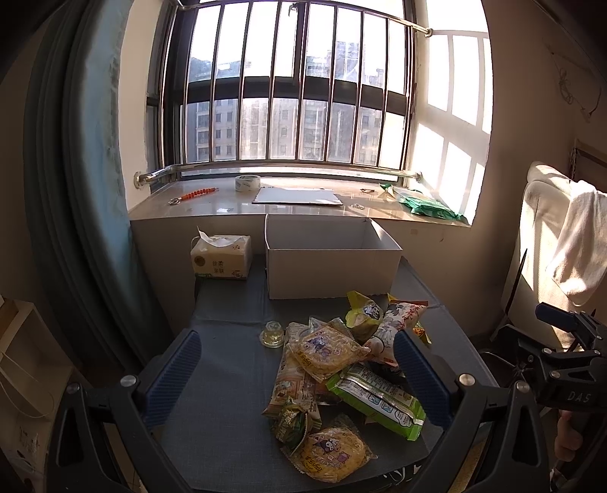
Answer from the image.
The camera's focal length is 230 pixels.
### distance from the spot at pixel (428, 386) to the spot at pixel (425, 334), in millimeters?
381 mm

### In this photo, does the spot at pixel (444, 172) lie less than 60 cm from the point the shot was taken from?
no

